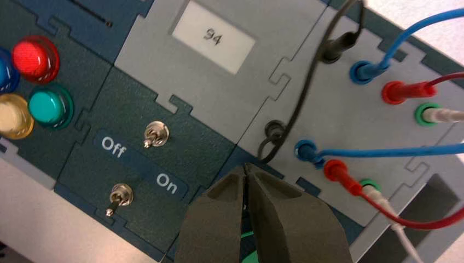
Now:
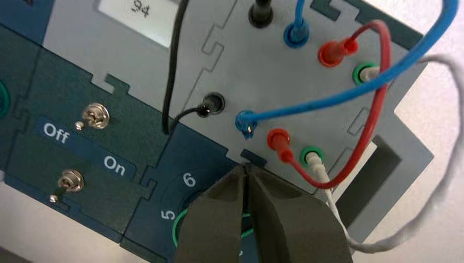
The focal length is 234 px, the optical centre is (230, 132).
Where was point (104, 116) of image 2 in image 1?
[164, 134]
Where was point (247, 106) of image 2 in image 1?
[307, 136]
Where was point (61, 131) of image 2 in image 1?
[118, 145]
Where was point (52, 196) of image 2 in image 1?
[108, 210]
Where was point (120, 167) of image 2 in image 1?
[172, 185]
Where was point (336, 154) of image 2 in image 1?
[392, 188]
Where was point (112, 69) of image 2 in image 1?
[178, 91]
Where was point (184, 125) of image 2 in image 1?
[241, 148]
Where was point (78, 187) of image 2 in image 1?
[127, 202]
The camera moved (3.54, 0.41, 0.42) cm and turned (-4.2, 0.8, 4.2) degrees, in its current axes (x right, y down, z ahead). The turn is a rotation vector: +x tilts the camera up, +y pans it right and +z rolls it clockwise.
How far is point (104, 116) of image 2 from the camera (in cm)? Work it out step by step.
Same point in image 1: (164, 134)
Lens distortion: small
Corrected for the turn = (164, 134) rotated by (4.2, -0.8, -4.2) degrees = (160, 122)
Parallax in x = 160 − 104 = 56 px
Pixels from centre = 160 − 230 = -70 px
Depth = (focal length × move right − pixels from centre × move ahead) / parallax = (234 × 3.54 − (-70) × 0.42) / 56 = (828.36 − (-29.4)) / 56 = 857.76 / 56 = 15.3 cm
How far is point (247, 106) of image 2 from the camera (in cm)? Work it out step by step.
Same point in image 1: (307, 136)
Lens distortion: small
Corrected for the turn = (307, 136) rotated by (4.2, -0.8, -4.2) degrees = (303, 113)
Parallax in x = 303 − 247 = 56 px
Pixels from centre = 303 − 230 = 73 px
Depth = (focal length × move right − pixels from centre × move ahead) / parallax = (234 × 3.54 − 73 × 0.42) / 56 = (828.36 − 30.66) / 56 = 797.7 / 56 = 14.2 cm
